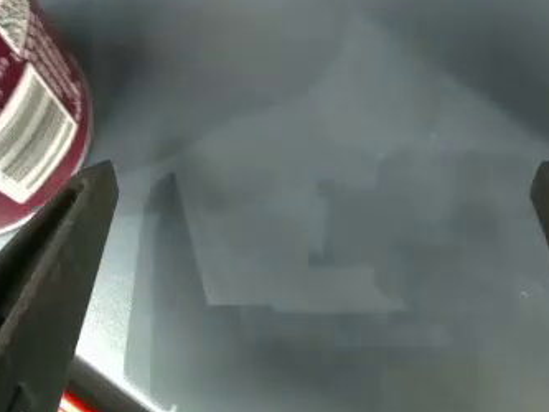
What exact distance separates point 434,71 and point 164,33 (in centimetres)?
8.6

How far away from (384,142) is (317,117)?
0.072 feet

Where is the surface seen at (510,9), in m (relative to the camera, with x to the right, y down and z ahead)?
(0.080, -0.067, 0.181)

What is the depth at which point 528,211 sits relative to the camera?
6.46 inches

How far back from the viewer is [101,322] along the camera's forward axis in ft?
0.477

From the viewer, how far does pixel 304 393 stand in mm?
145

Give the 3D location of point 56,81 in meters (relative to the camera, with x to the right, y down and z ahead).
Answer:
(-0.051, -0.029, 0.128)

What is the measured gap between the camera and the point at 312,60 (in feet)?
0.557

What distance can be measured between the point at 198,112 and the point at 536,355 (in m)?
0.120

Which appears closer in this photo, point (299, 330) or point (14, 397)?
point (14, 397)

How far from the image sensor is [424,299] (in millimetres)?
155

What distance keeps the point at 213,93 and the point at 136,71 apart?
0.024 m

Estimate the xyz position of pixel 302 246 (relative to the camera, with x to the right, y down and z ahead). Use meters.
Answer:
(0.008, 0.012, 0.155)

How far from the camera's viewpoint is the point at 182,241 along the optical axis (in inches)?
5.98

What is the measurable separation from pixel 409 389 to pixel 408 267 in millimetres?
33

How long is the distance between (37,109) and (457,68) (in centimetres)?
12.6

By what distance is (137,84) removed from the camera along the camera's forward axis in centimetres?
16.2

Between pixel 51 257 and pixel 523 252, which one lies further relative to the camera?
pixel 523 252

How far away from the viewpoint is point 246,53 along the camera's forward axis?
16.8cm

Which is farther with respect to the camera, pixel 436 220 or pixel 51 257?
pixel 436 220

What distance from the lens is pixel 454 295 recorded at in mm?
156
